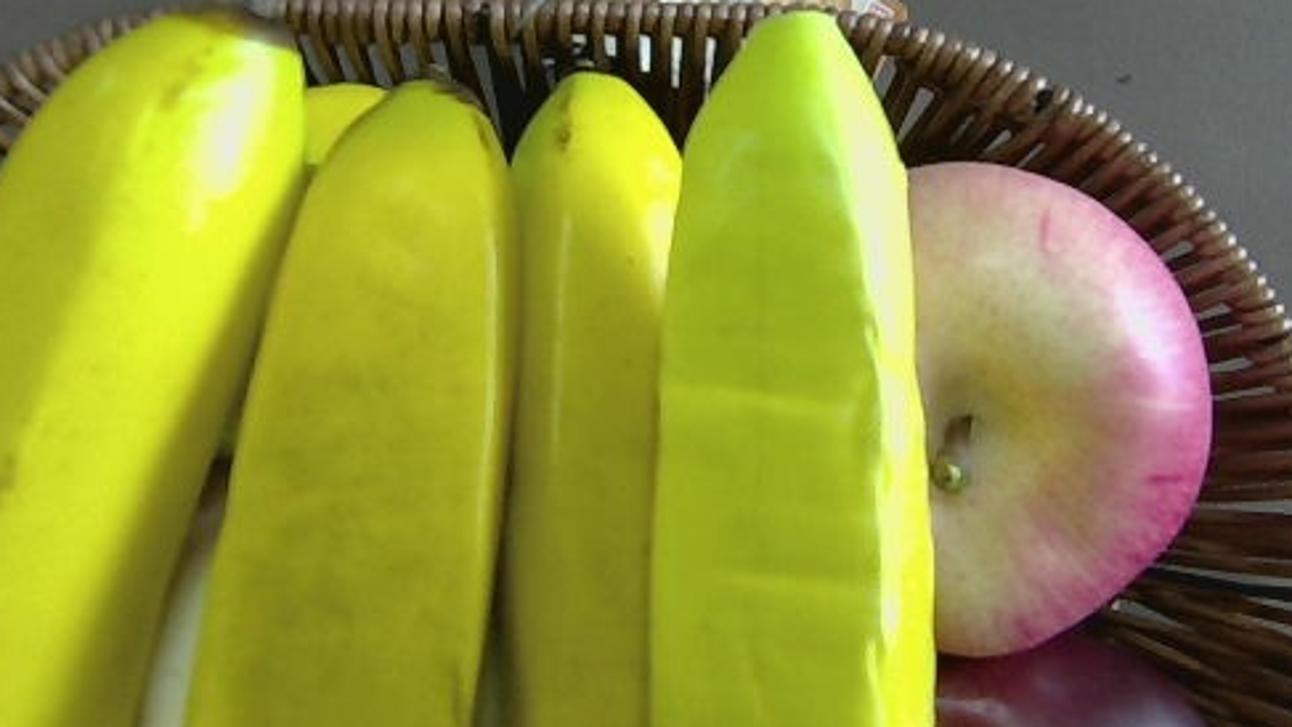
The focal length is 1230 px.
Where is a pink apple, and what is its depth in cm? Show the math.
Pixel: (1059, 346)
Opposite edges: (1050, 182), (1081, 619)
Apparent size = √((1081 - 1050)² + (619 - 182)²) = 438 px
True size ≈ 7.0 cm
Distance = focal length × true size / apparent size = 1230 × 7.0 / 438 = 19.7 cm
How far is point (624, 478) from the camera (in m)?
0.176
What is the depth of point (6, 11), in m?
0.276
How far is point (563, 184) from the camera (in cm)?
19.6
